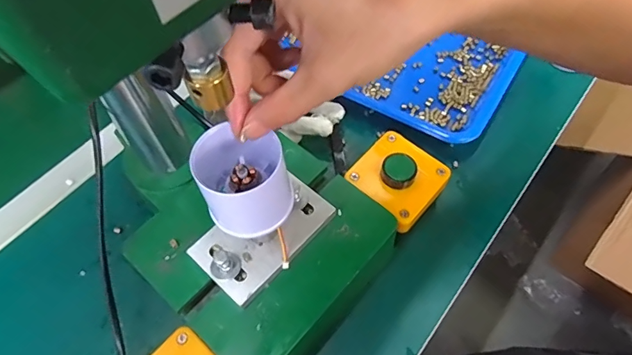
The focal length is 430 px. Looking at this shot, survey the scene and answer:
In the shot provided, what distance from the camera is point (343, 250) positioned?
0.32 meters

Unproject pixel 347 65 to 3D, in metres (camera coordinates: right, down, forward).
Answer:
(0.015, -0.053, 0.202)

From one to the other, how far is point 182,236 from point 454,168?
26.1cm

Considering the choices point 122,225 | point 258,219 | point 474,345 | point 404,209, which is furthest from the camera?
point 474,345

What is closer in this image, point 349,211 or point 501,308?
point 349,211

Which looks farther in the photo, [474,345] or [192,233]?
[474,345]

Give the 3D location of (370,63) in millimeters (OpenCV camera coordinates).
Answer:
(26, -54, 204)

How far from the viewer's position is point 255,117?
230mm

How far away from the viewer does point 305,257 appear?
317 mm

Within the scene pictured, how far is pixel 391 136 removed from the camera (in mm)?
380

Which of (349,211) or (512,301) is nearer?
(349,211)

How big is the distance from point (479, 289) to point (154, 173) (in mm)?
900

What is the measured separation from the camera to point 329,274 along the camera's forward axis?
0.32 metres

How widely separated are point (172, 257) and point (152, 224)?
0.124ft

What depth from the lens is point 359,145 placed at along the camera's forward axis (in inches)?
17.83

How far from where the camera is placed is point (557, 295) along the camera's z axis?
1.00 metres

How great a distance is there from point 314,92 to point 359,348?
22.3cm

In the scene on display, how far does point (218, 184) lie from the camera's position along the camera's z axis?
280mm

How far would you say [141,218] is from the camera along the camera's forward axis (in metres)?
0.41

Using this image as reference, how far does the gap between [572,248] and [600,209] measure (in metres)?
0.11

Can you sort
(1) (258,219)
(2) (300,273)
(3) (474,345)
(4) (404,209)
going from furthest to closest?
1. (3) (474,345)
2. (4) (404,209)
3. (2) (300,273)
4. (1) (258,219)

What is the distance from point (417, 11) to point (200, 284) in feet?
0.77

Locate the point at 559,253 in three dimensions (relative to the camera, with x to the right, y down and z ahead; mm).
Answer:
(604, 188, 1063)
